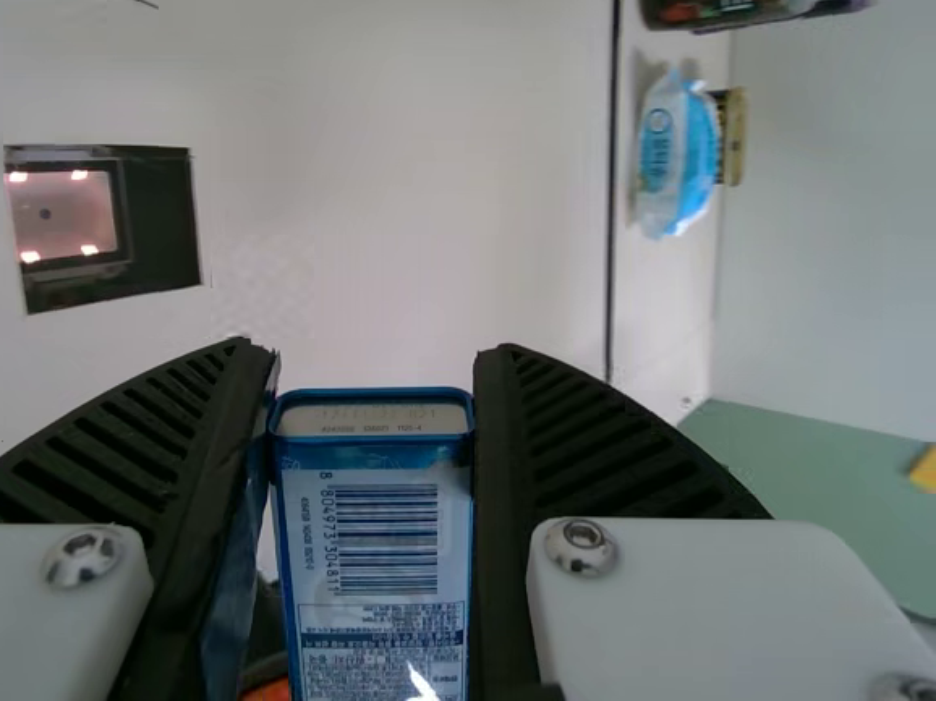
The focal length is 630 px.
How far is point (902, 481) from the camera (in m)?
1.838
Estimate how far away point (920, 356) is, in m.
0.683
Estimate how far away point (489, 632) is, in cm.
6.5
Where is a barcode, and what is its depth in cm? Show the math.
Location: (387, 522)
Edge pixels: (338, 541), (437, 539)
Apparent size = √((437 - 338)² + (541 - 539)²) = 99 px
Actual size ≈ 1.8 cm
Distance = focal length × actual size / apparent size = 630 × 1.8 / 99 = 11.5 cm
